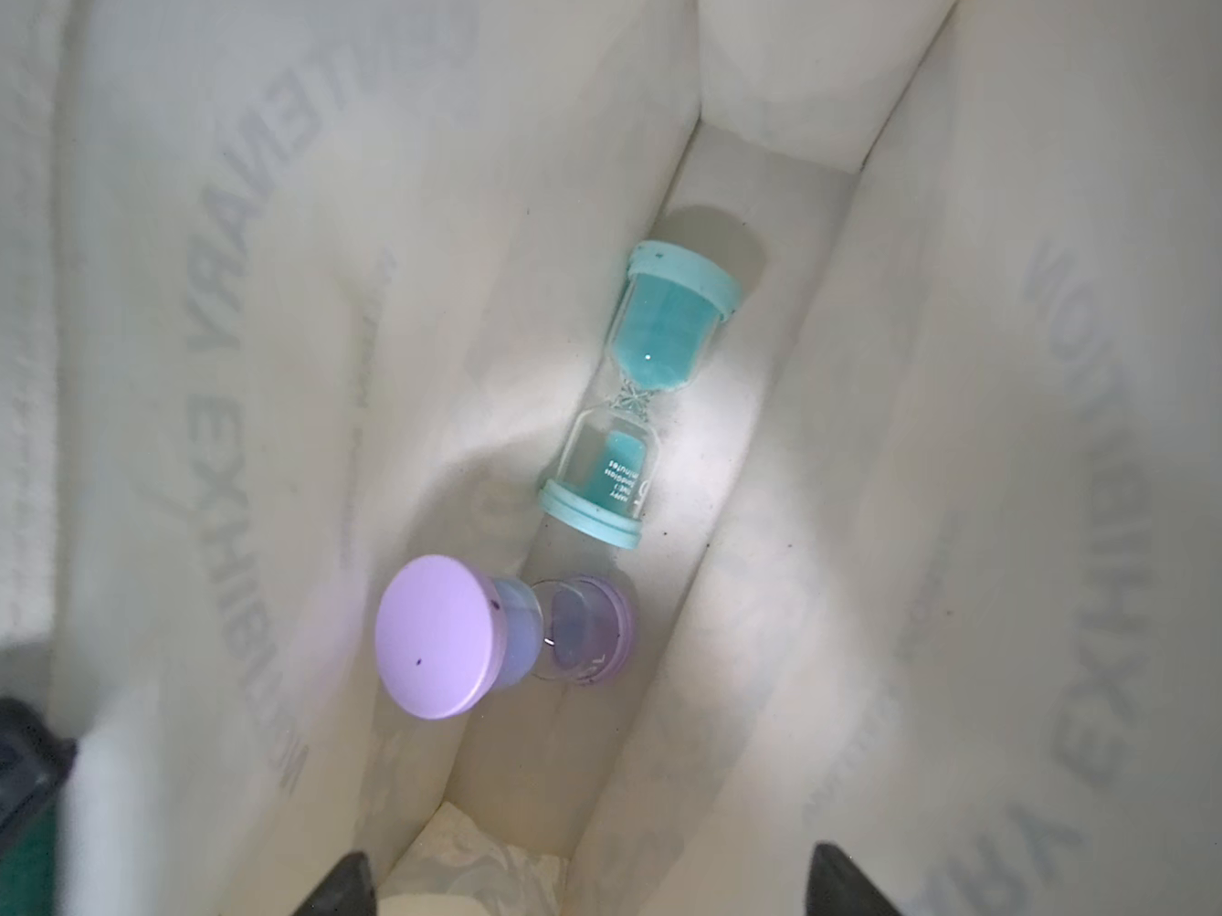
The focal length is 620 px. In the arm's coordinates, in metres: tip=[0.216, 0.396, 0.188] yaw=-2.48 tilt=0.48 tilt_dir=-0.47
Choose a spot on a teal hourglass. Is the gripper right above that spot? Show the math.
Teal hourglass: pixel (641, 384)
Where the gripper would land: (660, 636)
Gap right in the picture ≈ -0.007 m
Gap up in the picture ≈ 0.095 m
Picture right, in the arm's axes = (cos(yaw), sin(yaw)) = (cos(-2.48), sin(-2.48)) = (-0.789, -0.614)
Picture up, in the arm's axes = (-sin(yaw), cos(yaw)) = (0.614, -0.789)
Move = gap right * picture right + gap up * picture up = -0.007 * (-0.789, -0.614) + 0.095 * (0.614, -0.789) = (0.064, -0.071) m
Goal = tip + move = (0.216, 0.396) + (0.064, -0.071) = (0.280, 0.325) m
Length of the move = sqrt(0.064^2 + (-0.071)^2) = 0.096 m
Lined up (within 0.02 m)? 0.096 >= 0.02, so no
